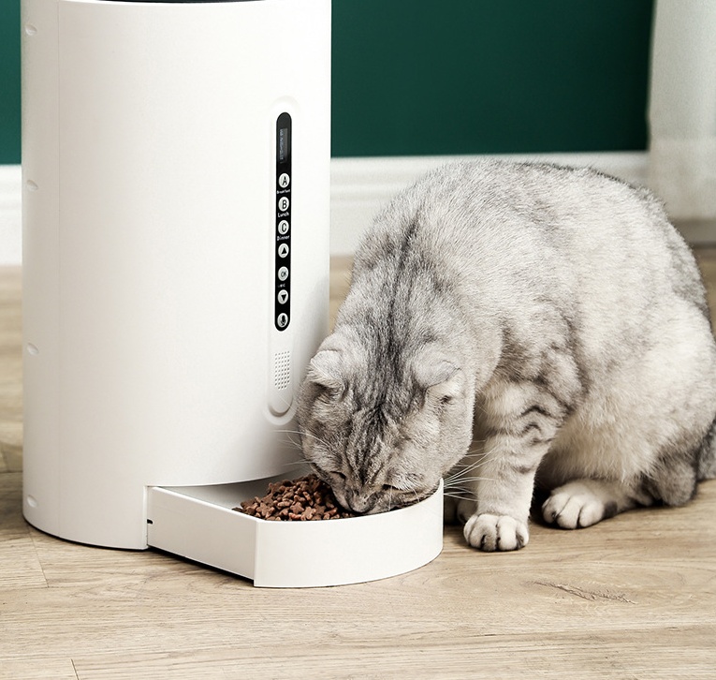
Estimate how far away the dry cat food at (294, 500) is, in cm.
159.8
